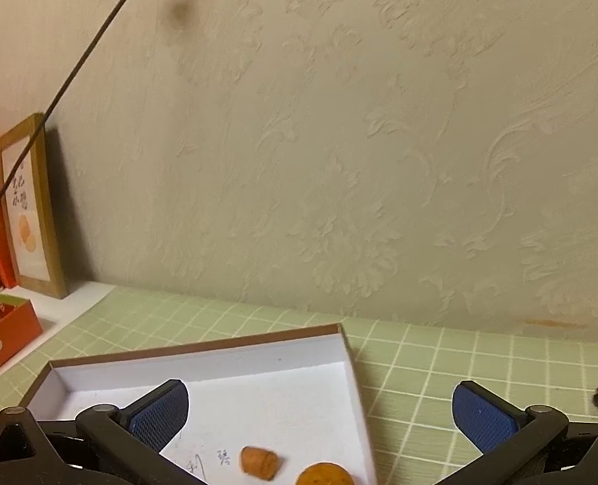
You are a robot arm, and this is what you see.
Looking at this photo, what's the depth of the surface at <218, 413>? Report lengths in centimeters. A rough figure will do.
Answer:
34 cm
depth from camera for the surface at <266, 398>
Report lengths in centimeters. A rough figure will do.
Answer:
35 cm
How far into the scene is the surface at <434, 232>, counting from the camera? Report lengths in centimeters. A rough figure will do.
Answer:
41 cm
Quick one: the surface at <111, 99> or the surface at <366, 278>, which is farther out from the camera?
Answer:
the surface at <111, 99>
